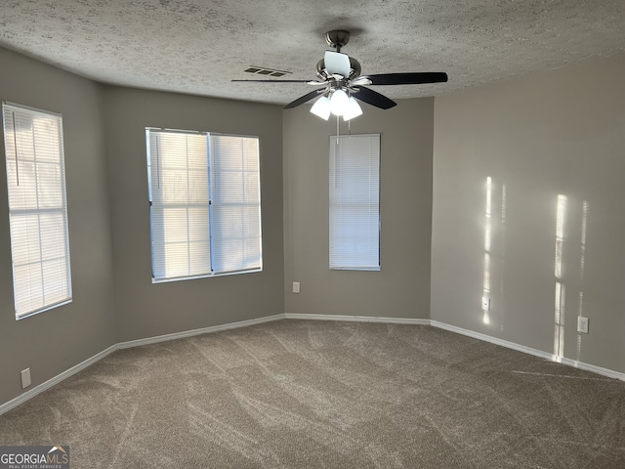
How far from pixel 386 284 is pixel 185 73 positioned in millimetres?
2885

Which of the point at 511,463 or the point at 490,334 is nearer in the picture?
the point at 511,463

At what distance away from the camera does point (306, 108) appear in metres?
4.99

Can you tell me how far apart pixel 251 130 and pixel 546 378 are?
3.52 metres

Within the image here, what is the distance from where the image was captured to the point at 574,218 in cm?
370

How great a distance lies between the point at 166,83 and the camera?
13.2ft

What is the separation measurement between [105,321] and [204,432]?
6.07 ft

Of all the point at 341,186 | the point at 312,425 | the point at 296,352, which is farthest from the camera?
the point at 341,186

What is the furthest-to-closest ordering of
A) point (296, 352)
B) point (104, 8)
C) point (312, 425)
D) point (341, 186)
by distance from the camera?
point (341, 186) → point (296, 352) → point (312, 425) → point (104, 8)

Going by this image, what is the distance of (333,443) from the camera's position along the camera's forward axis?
2670 millimetres

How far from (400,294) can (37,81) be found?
12.4 ft

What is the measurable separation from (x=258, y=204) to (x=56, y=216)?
1995mm

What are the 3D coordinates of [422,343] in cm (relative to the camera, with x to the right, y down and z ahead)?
(103, 102, 434)

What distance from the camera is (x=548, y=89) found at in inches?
150

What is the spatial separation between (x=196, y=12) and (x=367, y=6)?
35.6 inches

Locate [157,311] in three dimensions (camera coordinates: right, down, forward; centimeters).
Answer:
(-150, 74, 447)

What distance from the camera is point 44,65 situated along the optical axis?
11.1 feet

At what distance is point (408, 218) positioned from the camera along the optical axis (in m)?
4.89

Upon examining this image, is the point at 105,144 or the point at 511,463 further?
the point at 105,144

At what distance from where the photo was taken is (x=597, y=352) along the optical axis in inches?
142

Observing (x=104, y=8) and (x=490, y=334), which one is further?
(x=490, y=334)

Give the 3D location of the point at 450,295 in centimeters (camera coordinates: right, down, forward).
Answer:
(141, 62, 473)

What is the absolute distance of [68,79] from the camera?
367cm
